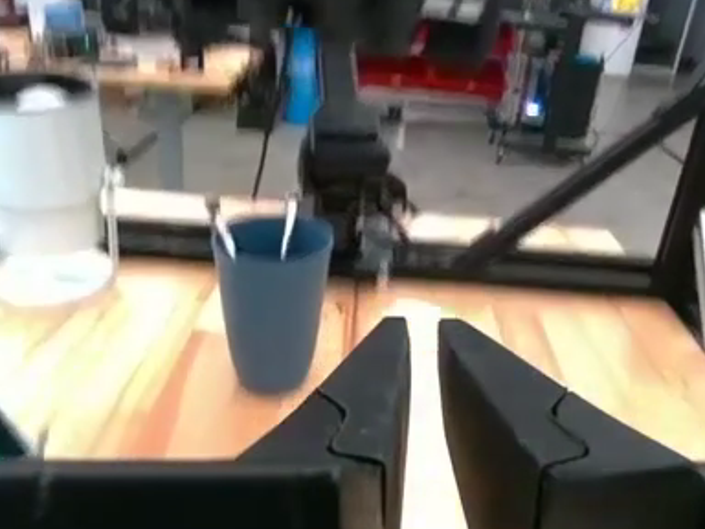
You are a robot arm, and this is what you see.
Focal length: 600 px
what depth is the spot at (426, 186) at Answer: 3.338 meters
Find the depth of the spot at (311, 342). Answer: 0.449 meters
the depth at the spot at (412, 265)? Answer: 0.628 meters
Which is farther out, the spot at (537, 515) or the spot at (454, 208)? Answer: the spot at (454, 208)
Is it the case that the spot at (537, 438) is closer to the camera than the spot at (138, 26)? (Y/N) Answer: Y
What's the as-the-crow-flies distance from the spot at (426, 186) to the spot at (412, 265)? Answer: 2.770 meters
